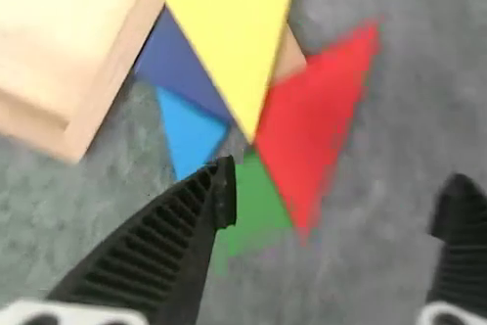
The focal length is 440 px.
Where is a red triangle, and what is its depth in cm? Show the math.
Pixel: (313, 120)
Edges: (265, 103), (348, 132)
Apparent size = √((348 − 265)² + (132 − 103)²) = 88 px
Physical size ≈ 4.0 cm
Distance = focal length × physical size ÷ apparent size = 440 × 4.0 ÷ 88 = 20.0 cm
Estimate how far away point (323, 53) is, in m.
0.19
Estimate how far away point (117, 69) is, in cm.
17.6
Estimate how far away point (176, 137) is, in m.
0.18
